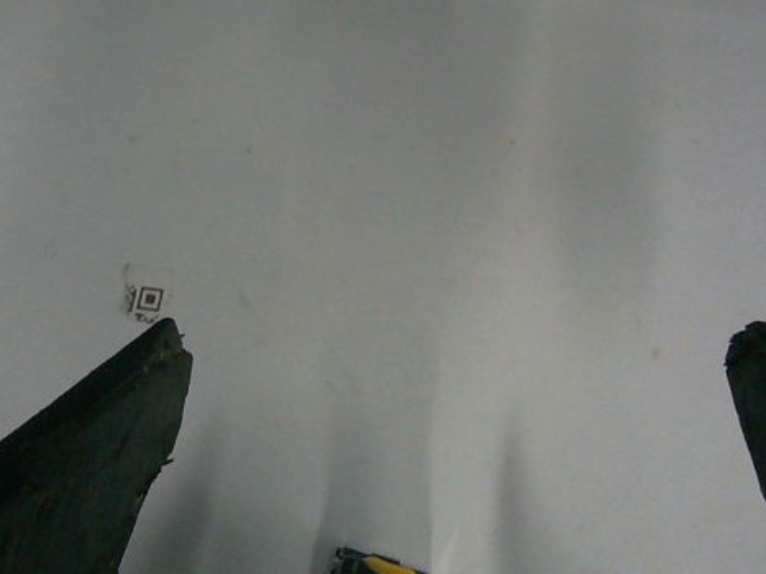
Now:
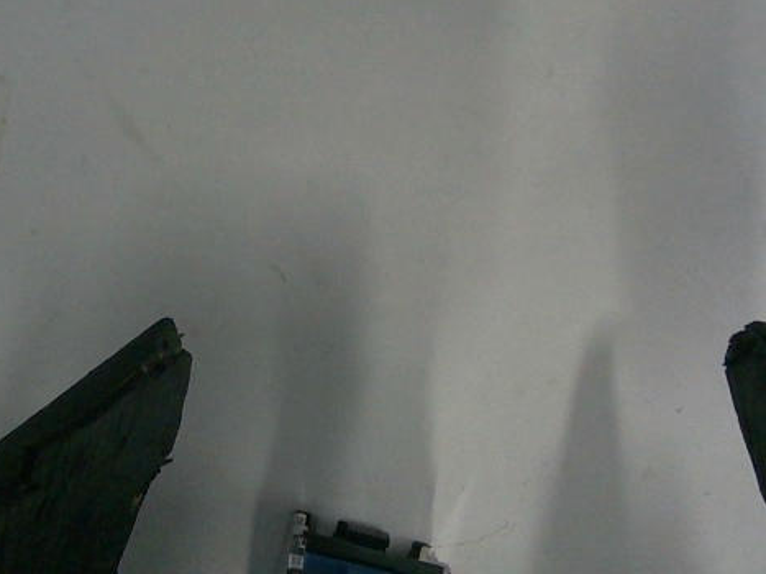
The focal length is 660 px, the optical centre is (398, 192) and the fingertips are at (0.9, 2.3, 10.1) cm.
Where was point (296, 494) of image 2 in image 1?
[341, 536]
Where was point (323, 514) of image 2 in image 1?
[360, 550]
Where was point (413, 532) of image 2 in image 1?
[418, 565]
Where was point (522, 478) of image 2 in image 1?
[491, 528]
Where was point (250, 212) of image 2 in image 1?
[313, 347]
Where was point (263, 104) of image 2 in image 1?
[323, 281]
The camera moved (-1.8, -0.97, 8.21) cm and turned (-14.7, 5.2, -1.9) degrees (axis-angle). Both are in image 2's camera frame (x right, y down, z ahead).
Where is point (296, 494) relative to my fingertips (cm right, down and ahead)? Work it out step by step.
Same point in image 1: (341, 536)
Lens distortion: small
Corrected for the turn = (341, 536) rotated by (14.7, -5.2, 1.9) degrees = (280, 342)
Shift in y = 342 - 494 = -152 px
Pixels from centre = 342 - 192 = 150 px
Depth = (focal length · move down - pixels from centre · move ahead) / shift = (660 · (-0.97) - 150 · 8.21) / (-152) = (-640.2 - 1231.5) / (-152) = -1871.7 / (-152) = 12.3 cm
Right of the camera = (x - centre x) · depth / focal length = (296 - 398) · 12.3 / 660 = -1.9 cm
Down from the camera = (y - centre y) · depth / focal length = (494 - 192) · 12.3 / 660 = 5.6 cm
From the fingertips = (right, down, depth) - fingertips = (-1.9, 5.6, 12.3) - (0.9, 2.3, 10.1) = (-2.8, 3.3, 2.2) cm
Between the fingers? no
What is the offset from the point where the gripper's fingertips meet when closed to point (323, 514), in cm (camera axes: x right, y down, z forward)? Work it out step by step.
Same point in image 1: (360, 550)
Lens distortion: small
Corrected for the turn = (360, 550) rotated by (14.7, -5.2, 1.9) degrees = (297, 354)
Shift in y = 354 - 514 = -160 px
Pixels from centre = 354 - 192 = 162 px
Depth = (focal length · move down - pixels from centre · move ahead) / shift = (660 · (-0.97) - 162 · 8.21) / (-160) = (-640.2 - 1330.02) / (-160) = -1970.22 / (-160) = 12.3 cm
Right of the camera = (x - centre x) · depth / focal length = (323 - 398) · 12.3 / 660 = -1.4 cm
Down from the camera = (y - centre y) · depth / focal length = (514 - 192) · 12.3 / 660 = 6.0 cm
From the fingertips = (right, down, depth) - fingertips = (-1.4, 6.0, 12.3) - (0.9, 2.3, 10.1) = (-2.3, 3.7, 2.2) cm
Between the fingers? no
